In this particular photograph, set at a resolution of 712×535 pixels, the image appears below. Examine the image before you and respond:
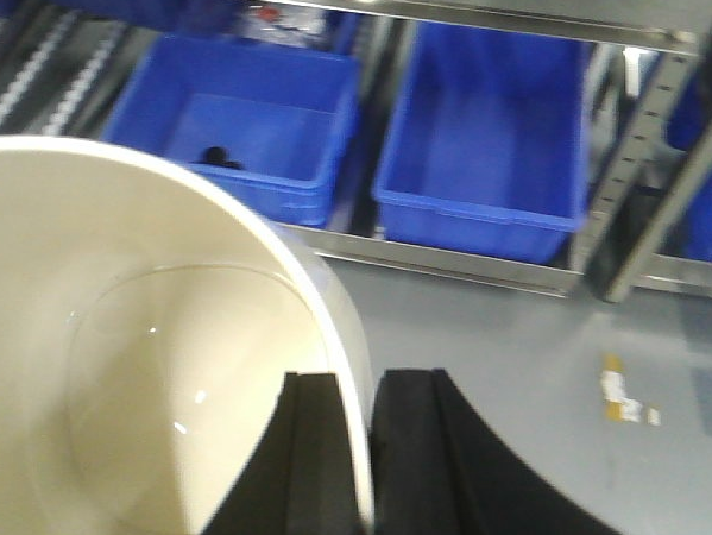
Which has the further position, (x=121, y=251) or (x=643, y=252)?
(x=643, y=252)

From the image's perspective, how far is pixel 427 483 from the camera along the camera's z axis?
86 mm

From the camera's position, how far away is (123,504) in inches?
6.65

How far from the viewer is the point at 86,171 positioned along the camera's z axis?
0.12 metres

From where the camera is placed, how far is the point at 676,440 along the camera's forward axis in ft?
3.37

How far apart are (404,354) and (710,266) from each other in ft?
1.98

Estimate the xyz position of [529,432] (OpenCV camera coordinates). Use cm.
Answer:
(30.6, 29.1, 104.8)

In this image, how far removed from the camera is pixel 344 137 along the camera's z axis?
1.10 metres

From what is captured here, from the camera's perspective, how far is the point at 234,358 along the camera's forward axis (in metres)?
0.17

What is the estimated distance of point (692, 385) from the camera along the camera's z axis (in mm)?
1088

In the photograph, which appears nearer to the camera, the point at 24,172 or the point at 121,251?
the point at 24,172

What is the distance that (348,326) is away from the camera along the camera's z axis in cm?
11.5

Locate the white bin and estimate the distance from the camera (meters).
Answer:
[140,379], 0.174 meters

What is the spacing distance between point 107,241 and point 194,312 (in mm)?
33

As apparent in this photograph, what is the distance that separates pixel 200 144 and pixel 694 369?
1.06 metres

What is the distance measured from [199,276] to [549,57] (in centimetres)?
146.3

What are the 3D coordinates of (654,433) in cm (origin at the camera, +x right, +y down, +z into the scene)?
(51.0, 28.4, 101.6)

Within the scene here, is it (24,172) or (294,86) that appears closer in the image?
(24,172)
